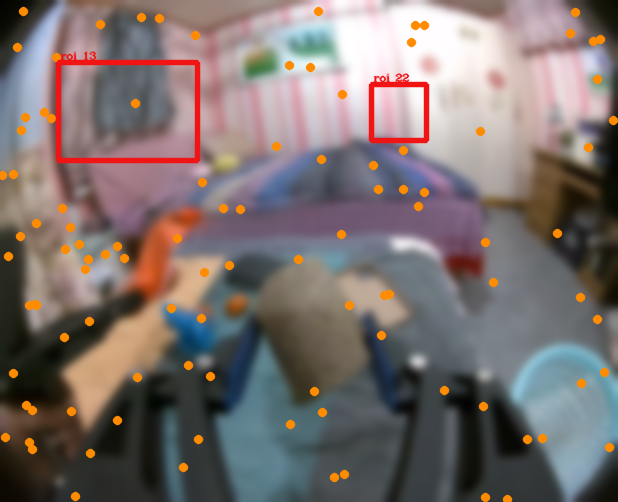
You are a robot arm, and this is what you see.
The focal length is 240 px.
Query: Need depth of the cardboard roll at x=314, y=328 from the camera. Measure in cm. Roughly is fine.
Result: around 9 cm
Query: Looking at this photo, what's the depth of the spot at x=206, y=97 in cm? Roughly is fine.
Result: around 242 cm
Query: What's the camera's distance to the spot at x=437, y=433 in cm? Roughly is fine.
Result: around 4 cm
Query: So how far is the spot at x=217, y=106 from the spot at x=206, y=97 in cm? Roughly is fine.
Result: around 21 cm
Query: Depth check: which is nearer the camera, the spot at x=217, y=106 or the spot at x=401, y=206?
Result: the spot at x=401, y=206
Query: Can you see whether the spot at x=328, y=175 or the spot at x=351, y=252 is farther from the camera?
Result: the spot at x=328, y=175
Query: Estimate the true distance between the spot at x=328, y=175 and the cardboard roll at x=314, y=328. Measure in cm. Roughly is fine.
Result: around 105 cm
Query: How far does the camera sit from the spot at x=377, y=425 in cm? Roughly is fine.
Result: around 18 cm
